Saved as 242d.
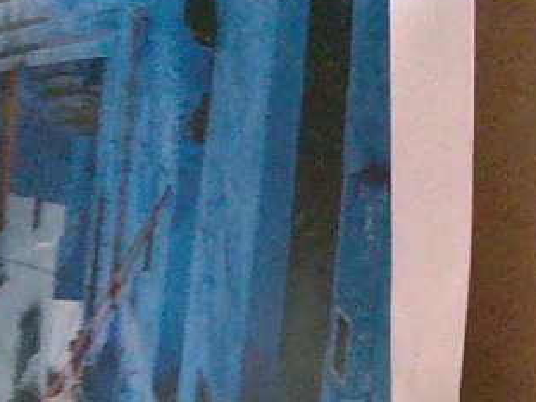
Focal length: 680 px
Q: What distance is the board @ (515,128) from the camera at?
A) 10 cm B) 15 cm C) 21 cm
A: A
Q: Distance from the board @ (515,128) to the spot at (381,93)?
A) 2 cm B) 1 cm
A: A
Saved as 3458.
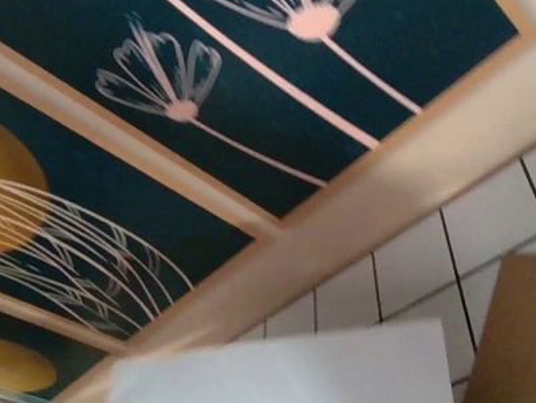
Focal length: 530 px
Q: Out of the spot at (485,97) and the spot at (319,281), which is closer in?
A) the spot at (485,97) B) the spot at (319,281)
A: A
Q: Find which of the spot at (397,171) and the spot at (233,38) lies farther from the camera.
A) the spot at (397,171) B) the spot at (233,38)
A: A
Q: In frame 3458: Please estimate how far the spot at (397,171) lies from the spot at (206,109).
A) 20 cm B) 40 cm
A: A
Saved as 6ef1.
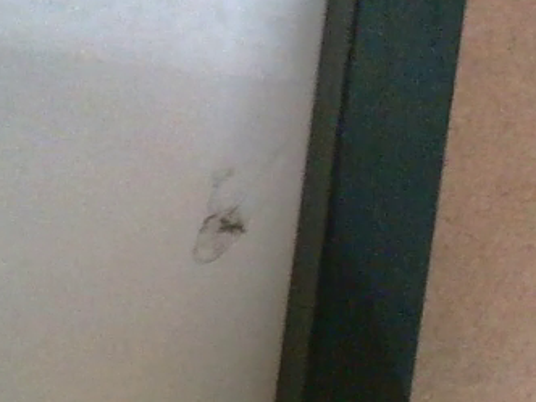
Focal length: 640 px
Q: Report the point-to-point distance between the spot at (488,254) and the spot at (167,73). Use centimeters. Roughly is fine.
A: 6 cm.
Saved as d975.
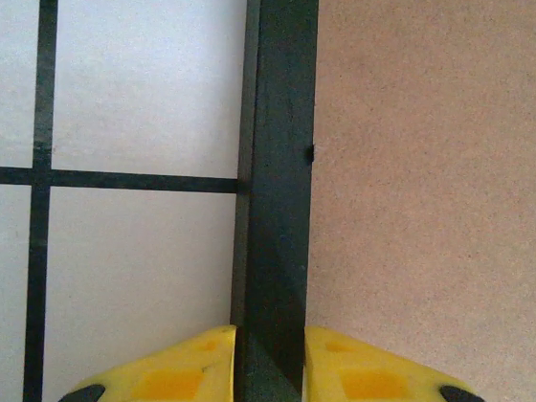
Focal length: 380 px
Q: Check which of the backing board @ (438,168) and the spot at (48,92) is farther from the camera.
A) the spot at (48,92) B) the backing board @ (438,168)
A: B
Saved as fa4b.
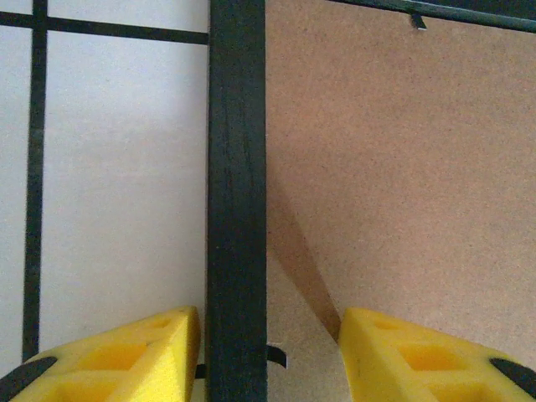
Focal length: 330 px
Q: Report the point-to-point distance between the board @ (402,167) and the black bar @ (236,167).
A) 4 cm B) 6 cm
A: B
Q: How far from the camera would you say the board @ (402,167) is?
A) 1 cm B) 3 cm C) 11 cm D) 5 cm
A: C
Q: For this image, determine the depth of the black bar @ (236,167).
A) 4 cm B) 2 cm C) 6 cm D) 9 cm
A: D
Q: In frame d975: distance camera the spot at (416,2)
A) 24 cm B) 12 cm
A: B
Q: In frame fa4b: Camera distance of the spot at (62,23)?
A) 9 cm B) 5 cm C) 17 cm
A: A
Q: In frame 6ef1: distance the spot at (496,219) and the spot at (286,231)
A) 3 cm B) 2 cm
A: A
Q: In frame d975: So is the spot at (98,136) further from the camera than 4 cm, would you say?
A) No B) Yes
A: B
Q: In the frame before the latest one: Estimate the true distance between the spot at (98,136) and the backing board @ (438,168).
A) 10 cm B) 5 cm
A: A
